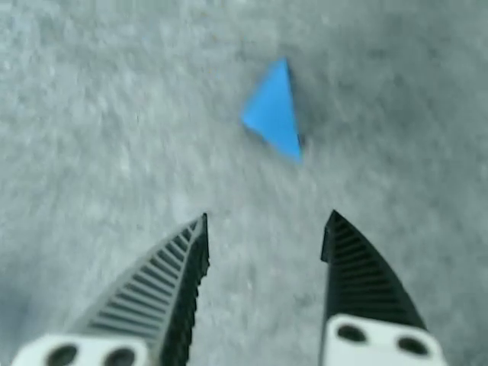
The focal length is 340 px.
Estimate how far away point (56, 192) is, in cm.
20.5
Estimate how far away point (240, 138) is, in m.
0.190
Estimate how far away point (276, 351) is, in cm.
21.8
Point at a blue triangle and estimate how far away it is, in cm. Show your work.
Position in the image: (276, 112)
Endpoints: (241, 117), (293, 109)
Span in pixels = sqrt((293 - 241)^2 + (117 - 109)^2) = 53 px
Physical span: about 2.8 cm
Depth = focal length * physical span / span in pixels = 340 * 2.8 / 53 = 18.0 cm
